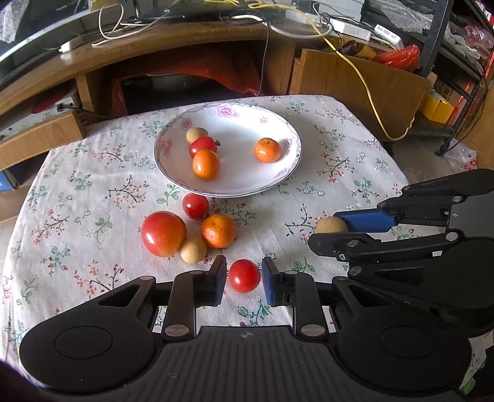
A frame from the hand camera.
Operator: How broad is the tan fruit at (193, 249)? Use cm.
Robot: 2.6cm
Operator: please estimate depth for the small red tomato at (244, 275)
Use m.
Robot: 0.179m
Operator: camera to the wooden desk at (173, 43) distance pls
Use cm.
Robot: 28.4cm
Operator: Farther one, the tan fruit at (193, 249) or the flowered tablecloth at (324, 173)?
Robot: the flowered tablecloth
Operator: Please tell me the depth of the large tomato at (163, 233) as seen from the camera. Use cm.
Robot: 19.1cm
